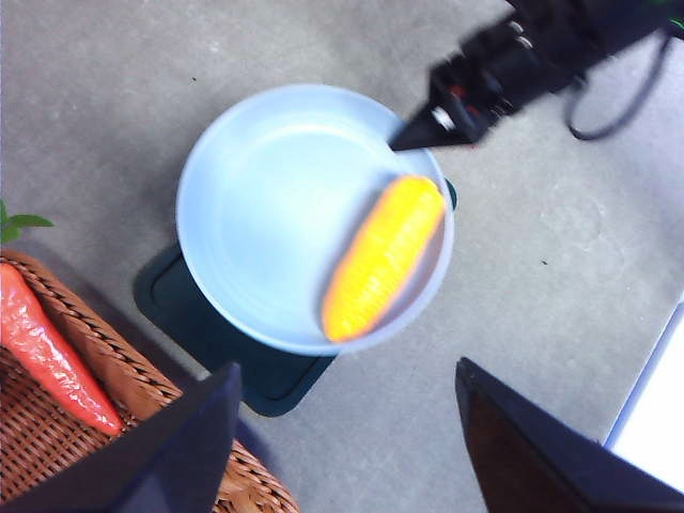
Query: For alignment with the wicker basket near (64, 428), would you move the gripper left or right?
Result: left
Query: Relative to the gripper, how far over to the left or right is the red-orange carrot near (48, 353)?
Result: left by 204 mm
Query: what sideways move puts the gripper in line with the orange-yellow corn near (385, 257)?
Result: right by 26 mm
Query: If the gripper moves 260 mm in the direction it points, is it still short of the red-orange carrot near (48, 353), or not? Answer yes or no.
Result: no
Query: Need to know: does aligning with the light-blue plate near (267, 204) require a leftward move of the jaws? Answer yes or no.
Result: yes
Query: the black rectangular tray near (182, 310) less than 500 mm from the end effector fingertips
Answer yes or no.
Result: yes
